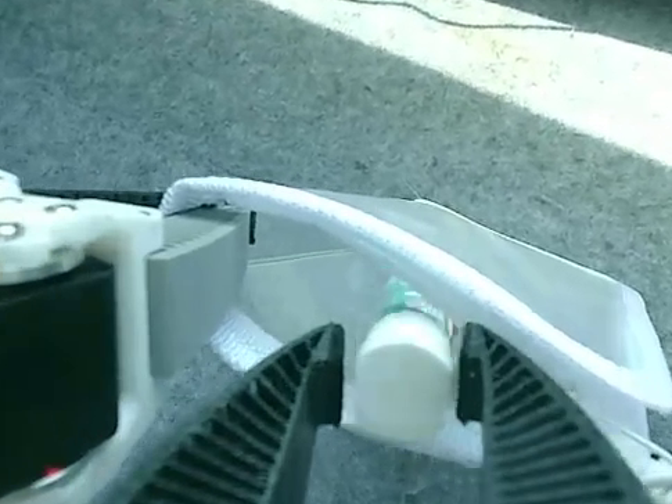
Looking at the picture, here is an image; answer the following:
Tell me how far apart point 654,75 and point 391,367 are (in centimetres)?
30.5

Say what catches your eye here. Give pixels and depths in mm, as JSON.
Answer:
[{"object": "white stick", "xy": [405, 388], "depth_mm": 125}]

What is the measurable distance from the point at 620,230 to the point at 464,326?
0.225 metres

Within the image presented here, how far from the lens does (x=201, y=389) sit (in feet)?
1.182

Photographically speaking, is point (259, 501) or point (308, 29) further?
point (308, 29)

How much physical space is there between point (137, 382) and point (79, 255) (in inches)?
1.06

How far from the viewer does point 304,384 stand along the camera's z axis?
110 mm

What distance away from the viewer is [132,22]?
1.591 ft

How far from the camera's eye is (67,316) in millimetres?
98

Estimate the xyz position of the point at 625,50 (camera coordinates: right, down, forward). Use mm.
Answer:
(171, -119, 353)

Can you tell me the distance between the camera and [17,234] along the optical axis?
0.297 feet

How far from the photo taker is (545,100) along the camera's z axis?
358 mm

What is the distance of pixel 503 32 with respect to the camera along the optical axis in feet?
1.257

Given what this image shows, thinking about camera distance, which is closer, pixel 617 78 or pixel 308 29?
pixel 617 78

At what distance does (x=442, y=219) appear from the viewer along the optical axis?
1.125 feet

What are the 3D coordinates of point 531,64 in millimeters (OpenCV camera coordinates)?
(119, -115, 369)

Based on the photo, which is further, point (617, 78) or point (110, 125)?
point (110, 125)

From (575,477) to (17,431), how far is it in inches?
3.11
